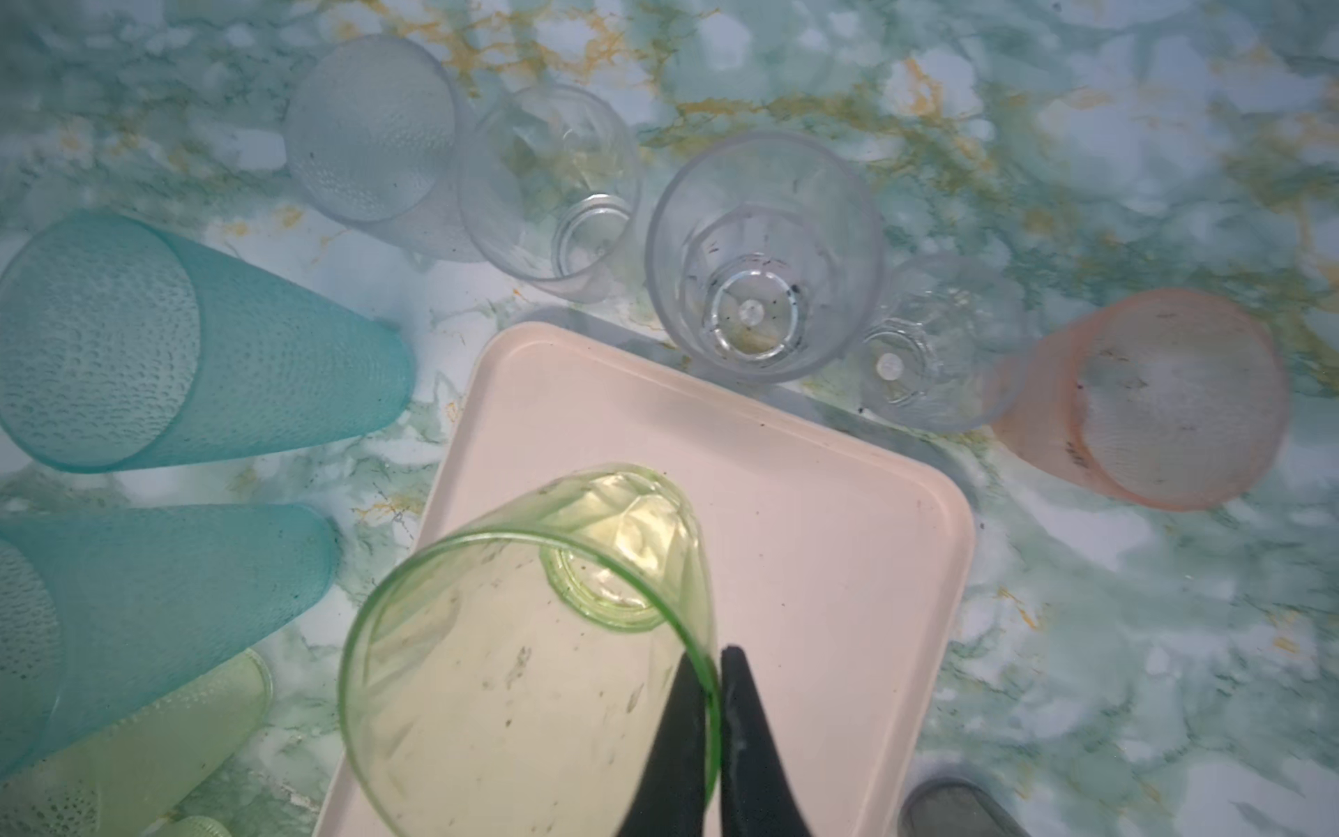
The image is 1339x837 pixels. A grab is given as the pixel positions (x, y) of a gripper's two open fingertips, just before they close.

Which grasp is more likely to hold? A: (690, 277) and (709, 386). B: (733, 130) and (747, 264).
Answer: B

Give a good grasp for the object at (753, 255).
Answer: [[621, 286], [728, 287]]

